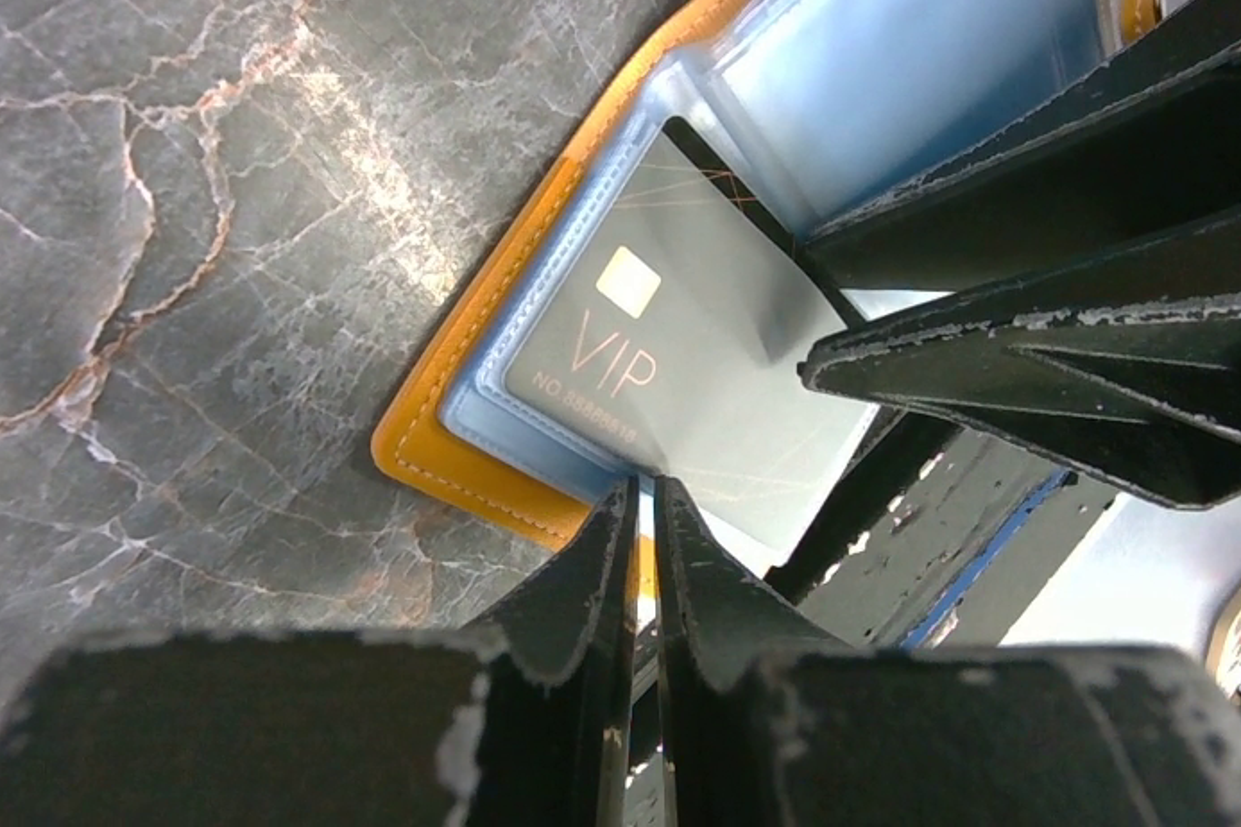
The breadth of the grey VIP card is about 0.049 m.
